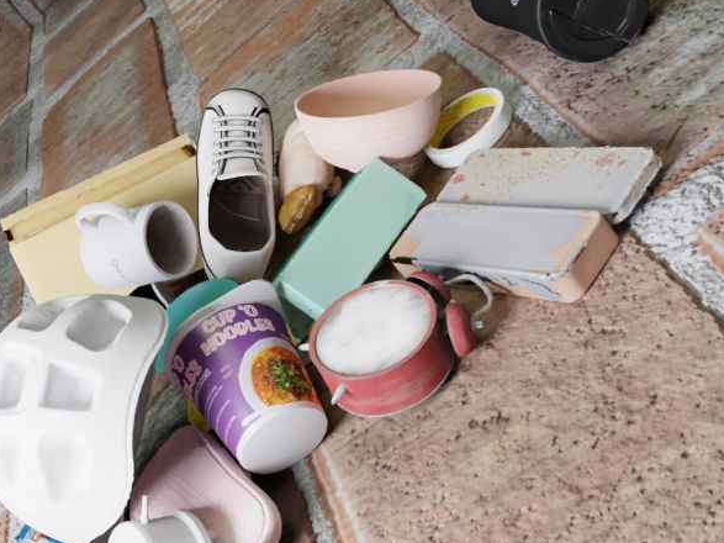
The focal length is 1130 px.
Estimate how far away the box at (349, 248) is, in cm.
107.8
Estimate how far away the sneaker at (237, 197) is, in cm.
122.1
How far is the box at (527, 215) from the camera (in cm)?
97.4
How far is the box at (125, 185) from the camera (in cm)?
133.5
